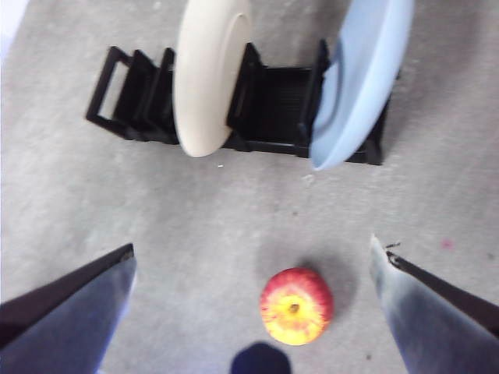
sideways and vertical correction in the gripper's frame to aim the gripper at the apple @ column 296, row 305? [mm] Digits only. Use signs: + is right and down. [39, 150]
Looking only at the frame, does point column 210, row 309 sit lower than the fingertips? yes
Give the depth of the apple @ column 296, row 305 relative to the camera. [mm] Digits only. 327
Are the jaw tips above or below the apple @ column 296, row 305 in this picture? above
